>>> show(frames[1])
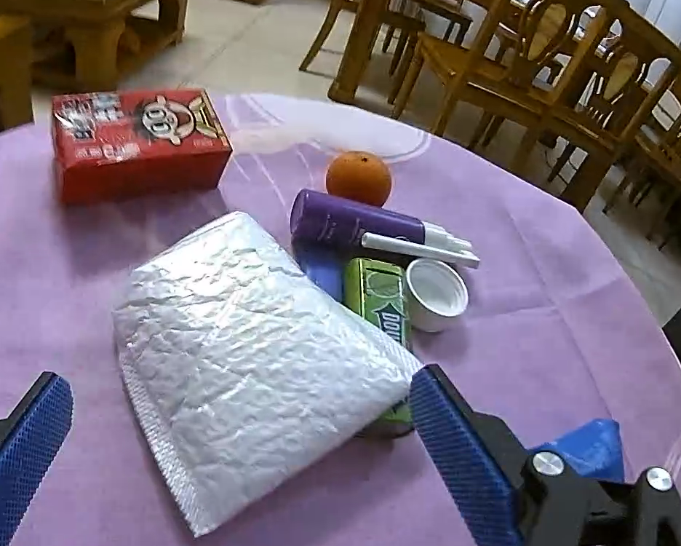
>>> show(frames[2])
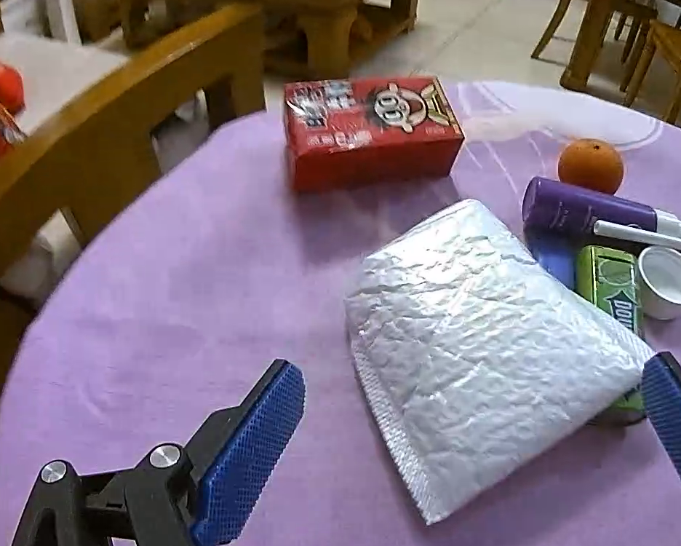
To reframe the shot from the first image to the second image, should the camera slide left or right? left
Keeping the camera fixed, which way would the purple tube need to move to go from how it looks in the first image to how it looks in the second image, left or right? right
